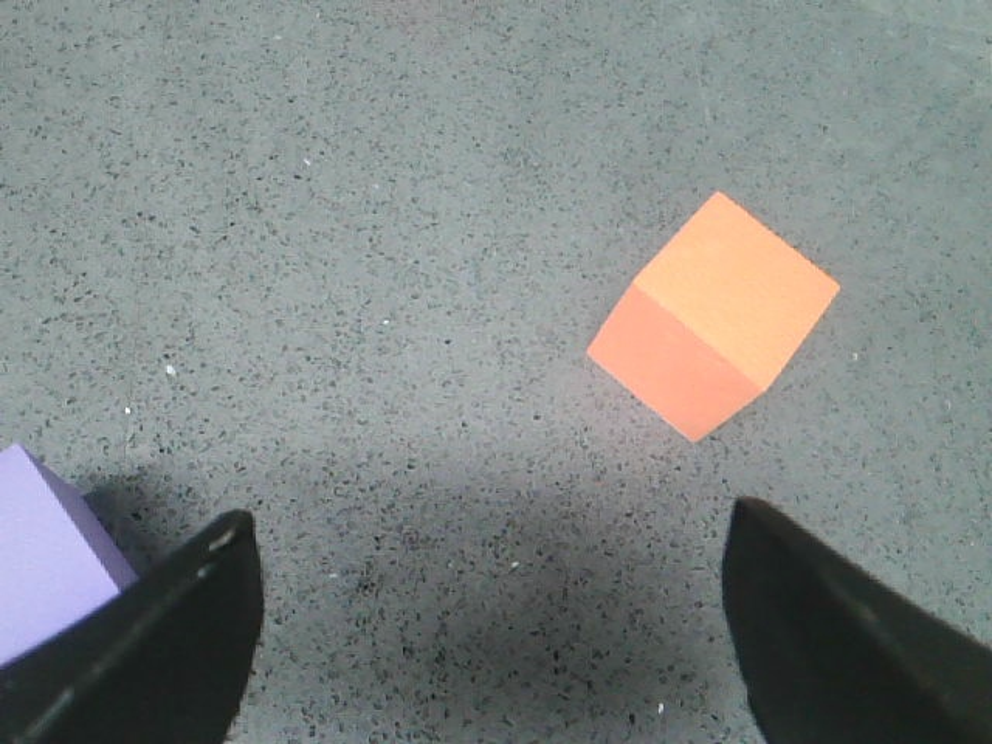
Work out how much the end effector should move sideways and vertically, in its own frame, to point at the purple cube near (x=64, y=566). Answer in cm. 11.6 centimeters to the left; 5.3 centimeters down
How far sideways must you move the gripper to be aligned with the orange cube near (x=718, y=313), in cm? 7.8 centimeters to the right
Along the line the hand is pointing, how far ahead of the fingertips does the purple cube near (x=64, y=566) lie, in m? 0.072 meters
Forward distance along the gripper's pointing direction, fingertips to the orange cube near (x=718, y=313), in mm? 166 millimeters
